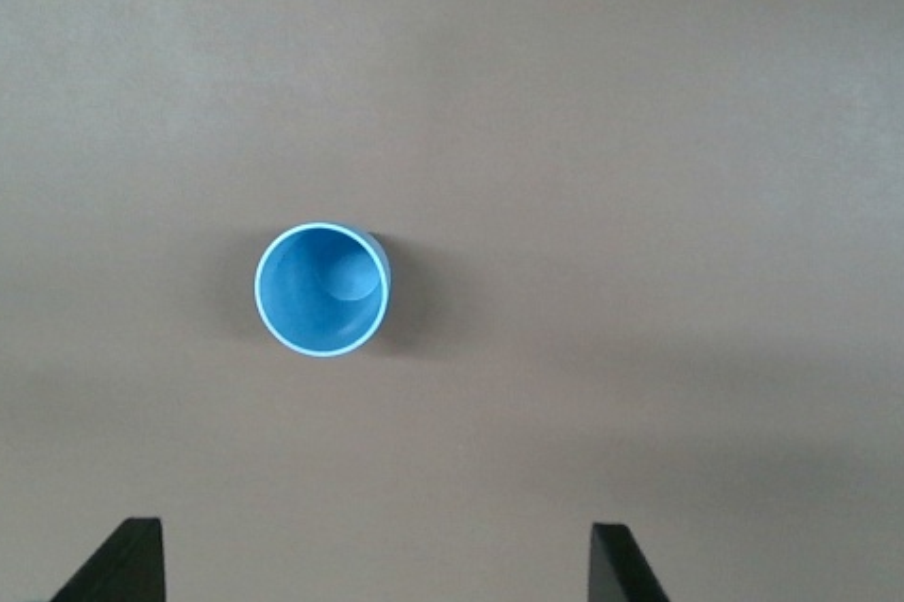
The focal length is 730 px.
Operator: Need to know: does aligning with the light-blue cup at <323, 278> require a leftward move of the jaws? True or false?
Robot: True
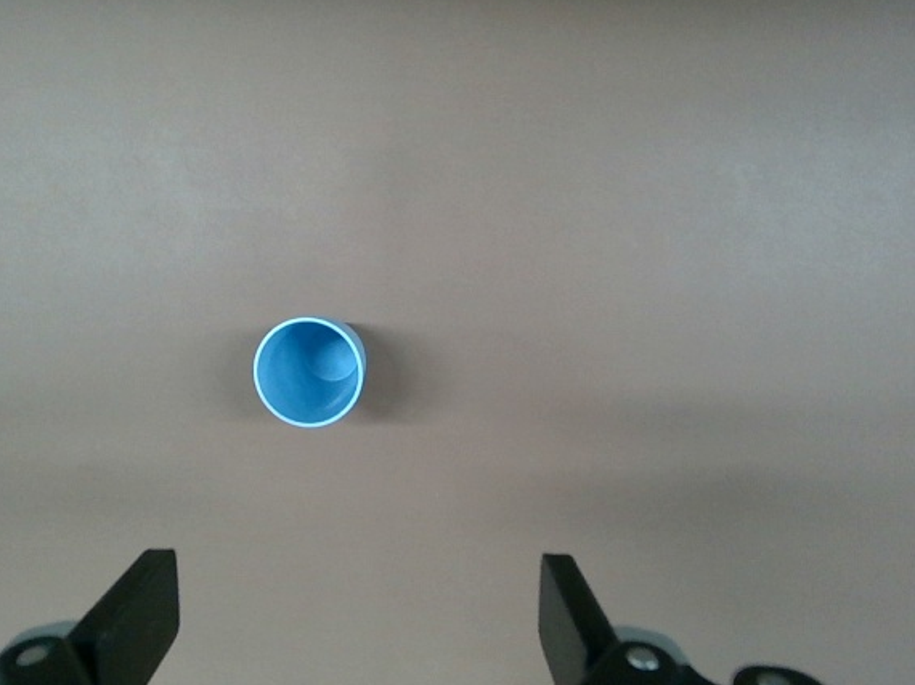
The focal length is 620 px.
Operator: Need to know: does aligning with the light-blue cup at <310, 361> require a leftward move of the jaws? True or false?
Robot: True
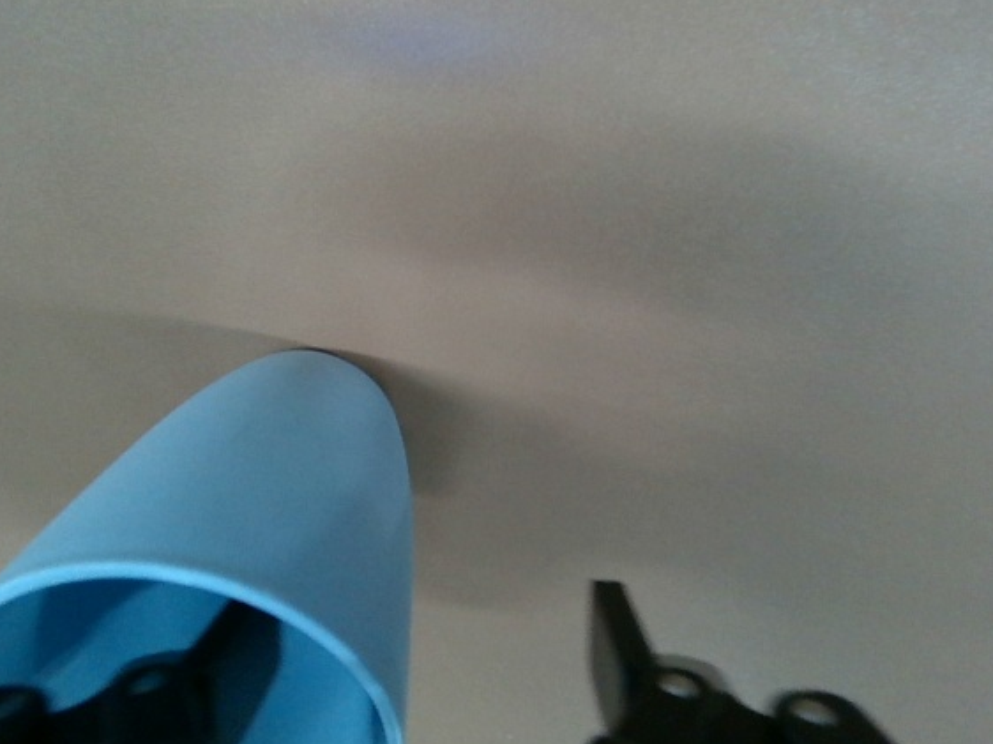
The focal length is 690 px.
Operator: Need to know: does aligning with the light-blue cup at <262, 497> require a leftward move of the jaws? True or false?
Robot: True
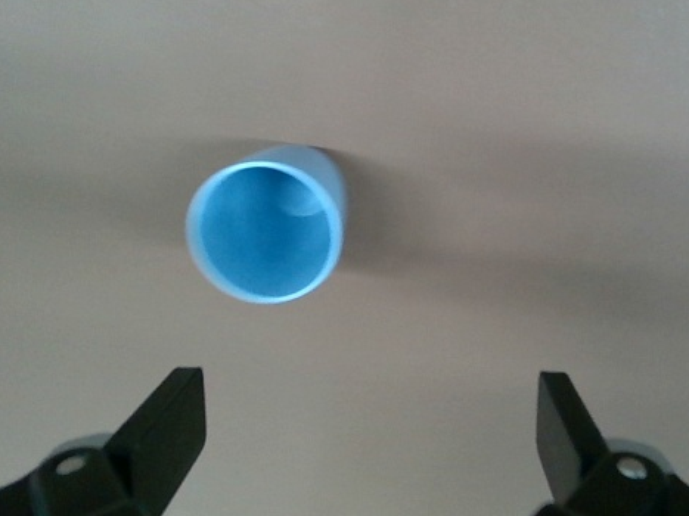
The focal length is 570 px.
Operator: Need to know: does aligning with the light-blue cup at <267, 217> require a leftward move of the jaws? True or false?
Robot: True
